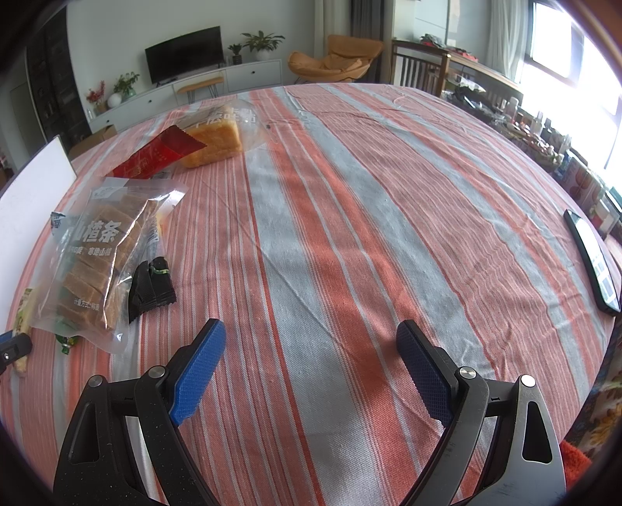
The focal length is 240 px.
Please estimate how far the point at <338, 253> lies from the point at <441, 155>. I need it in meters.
approx. 0.210 m
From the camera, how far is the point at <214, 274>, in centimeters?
approx. 14.2 cm
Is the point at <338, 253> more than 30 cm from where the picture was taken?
no
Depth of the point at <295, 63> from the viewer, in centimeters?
approx. 150.4 cm
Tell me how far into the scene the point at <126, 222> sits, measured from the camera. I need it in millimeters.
approx. 125 mm
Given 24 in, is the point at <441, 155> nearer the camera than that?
yes
